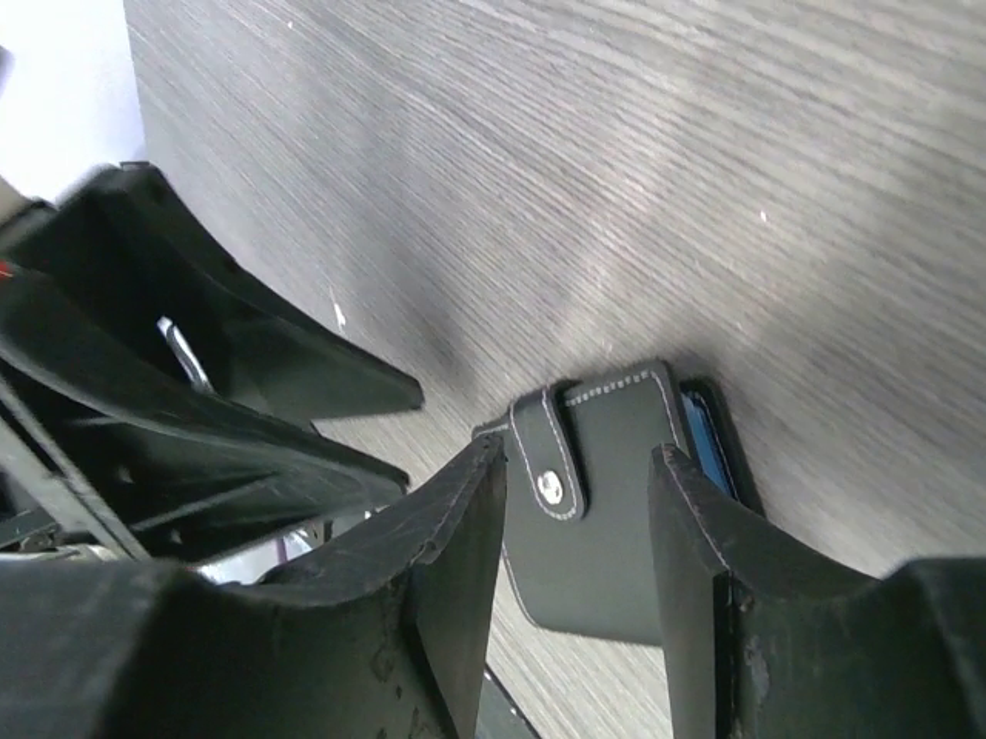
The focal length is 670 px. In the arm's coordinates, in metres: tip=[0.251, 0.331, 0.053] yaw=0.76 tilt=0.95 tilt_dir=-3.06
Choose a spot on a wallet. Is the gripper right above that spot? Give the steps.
Wallet: at (583, 430)
Where the gripper would land: (656, 414)
Gap right in the picture ≈ -0.024 m
Gap up in the picture ≈ -0.011 m
Picture right, in the arm's axes = (cos(yaw), sin(yaw)) = (cos(0.76), sin(0.76)) = (0.725, 0.689)
Picture up, in the arm's axes = (-sin(yaw), cos(yaw)) = (-0.689, 0.725)
Move = gap right * picture right + gap up * picture up = -0.024 * (0.725, 0.689) + (-0.011) * (-0.689, 0.725) = (-0.010, -0.025) m
New position = tip + move = (0.251, 0.331) + (-0.010, -0.025) = (0.241, 0.306) m
Distance to move = sqrt((-0.010)^2 + (-0.025)^2) = 0.027 m
Lined up (within 0.02 m)? 0.027 >= 0.02, so no
